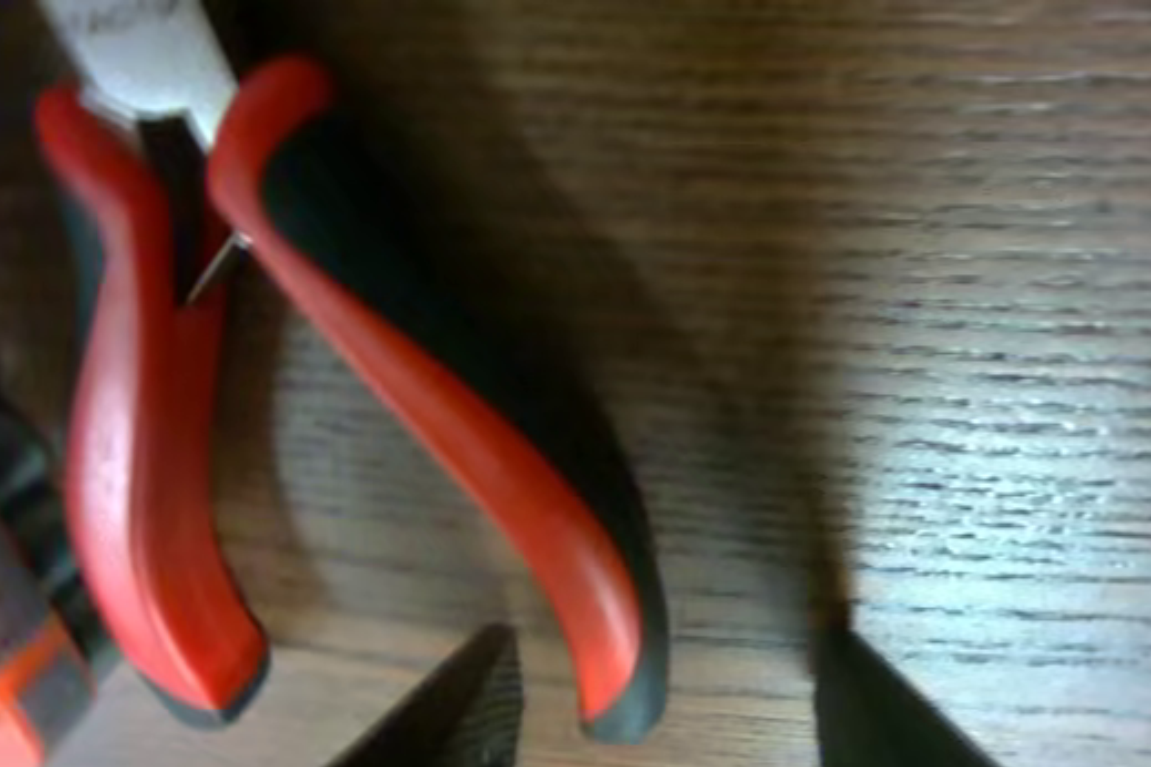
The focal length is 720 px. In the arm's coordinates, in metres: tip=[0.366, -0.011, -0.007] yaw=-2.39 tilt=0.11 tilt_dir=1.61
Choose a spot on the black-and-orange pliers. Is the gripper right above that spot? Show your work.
Black-and-orange pliers: at (302, 202)
Spot straight below the gripper: (657, 660)
Error right in the picture: about -0.028 m
Error up in the picture: about 0.063 m
Picture right, in the arm's axes = (cos(yaw), sin(yaw)) = (cos(-2.39), sin(-2.39)) = (-0.731, -0.683)
Picture up, in the arm's axes = (-sin(yaw), cos(yaw)) = (0.683, -0.731)
Move = error right * picture right + error up * picture up = -0.028 * (-0.731, -0.683) + 0.063 * (0.683, -0.731) = (0.063, -0.027) m
New position = tip + move = (0.366, -0.011) + (0.063, -0.027) = (0.429, -0.038) m
Distance to move = sqrt(0.063^2 + (-0.027)^2) = 0.069 m
Lined up (within 0.02 m)? 0.069 >= 0.02, so no
